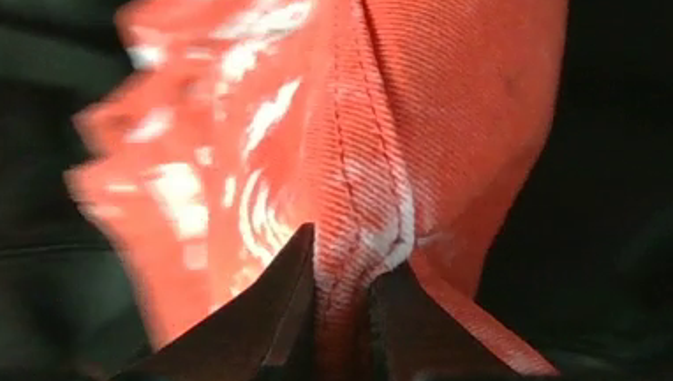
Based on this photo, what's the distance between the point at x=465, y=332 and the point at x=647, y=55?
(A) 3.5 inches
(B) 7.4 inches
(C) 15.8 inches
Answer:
(B)
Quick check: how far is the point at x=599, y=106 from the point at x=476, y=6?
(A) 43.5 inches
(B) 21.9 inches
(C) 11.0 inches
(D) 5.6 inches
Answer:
(D)
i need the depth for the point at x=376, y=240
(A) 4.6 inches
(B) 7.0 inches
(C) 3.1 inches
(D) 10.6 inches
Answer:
(A)
